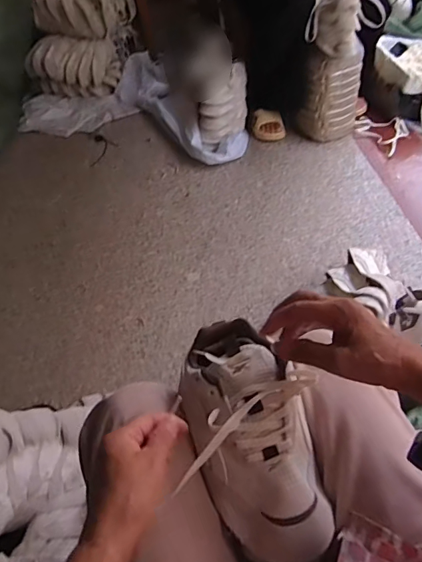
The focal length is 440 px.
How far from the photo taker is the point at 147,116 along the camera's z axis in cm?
164.8

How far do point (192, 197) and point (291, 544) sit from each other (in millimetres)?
1085

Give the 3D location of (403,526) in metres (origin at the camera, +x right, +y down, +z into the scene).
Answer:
(0.171, 0.218, 0.391)

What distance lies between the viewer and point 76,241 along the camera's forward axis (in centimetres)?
126.5

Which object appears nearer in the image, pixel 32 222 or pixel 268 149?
pixel 32 222

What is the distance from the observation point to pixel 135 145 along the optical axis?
1.528 metres

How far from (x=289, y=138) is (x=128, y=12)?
33.03 inches

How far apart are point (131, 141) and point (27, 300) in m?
0.706

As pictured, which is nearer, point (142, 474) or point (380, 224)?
point (142, 474)

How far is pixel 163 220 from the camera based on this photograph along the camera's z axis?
1299 mm

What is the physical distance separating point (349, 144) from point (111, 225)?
0.836 meters

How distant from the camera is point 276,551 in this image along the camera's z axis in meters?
0.405

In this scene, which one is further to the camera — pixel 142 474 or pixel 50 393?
pixel 50 393

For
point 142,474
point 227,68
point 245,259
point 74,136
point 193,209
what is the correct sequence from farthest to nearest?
1. point 74,136
2. point 227,68
3. point 193,209
4. point 245,259
5. point 142,474

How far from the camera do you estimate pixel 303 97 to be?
144.6 centimetres

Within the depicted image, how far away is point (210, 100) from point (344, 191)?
0.521 m

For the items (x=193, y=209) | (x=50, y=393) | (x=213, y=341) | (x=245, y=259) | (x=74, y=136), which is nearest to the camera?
(x=213, y=341)

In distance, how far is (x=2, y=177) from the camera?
144.5 cm

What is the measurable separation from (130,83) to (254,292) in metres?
1.128

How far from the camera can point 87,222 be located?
131.2 cm

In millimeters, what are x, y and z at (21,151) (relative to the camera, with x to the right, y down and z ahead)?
(-665, -458, 1554)

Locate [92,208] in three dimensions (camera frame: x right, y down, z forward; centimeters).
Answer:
(-36.1, -22.3, 135.1)

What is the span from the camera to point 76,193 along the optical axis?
4.553 feet
